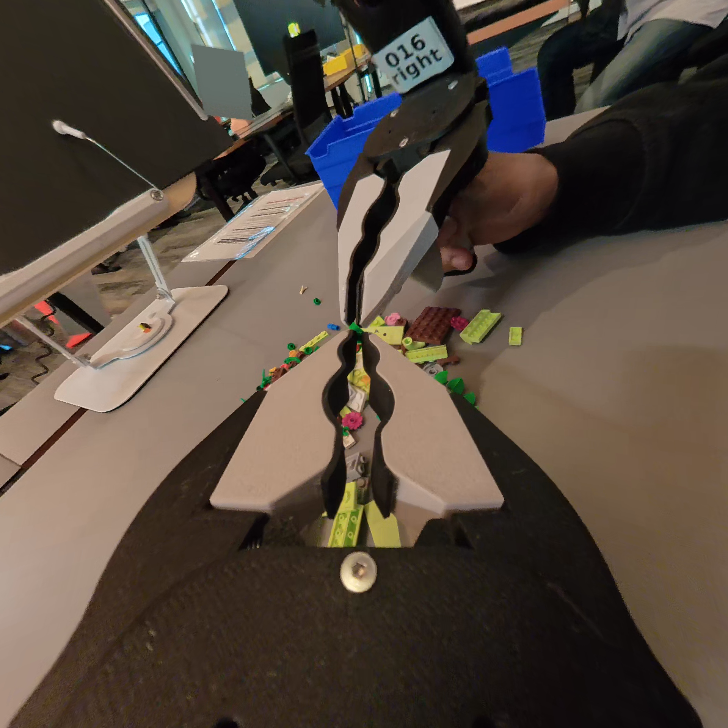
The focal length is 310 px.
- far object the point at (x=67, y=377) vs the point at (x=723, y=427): the point at (x=67, y=377)
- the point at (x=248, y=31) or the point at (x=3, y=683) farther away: the point at (x=248, y=31)
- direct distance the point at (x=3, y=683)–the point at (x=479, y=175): 43.0 centimeters
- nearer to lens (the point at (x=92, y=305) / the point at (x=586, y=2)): the point at (x=586, y=2)
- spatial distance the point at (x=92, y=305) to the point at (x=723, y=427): 256.8 centimeters
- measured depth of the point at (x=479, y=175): 20.3 centimeters
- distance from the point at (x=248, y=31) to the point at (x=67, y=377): 655.4 centimeters
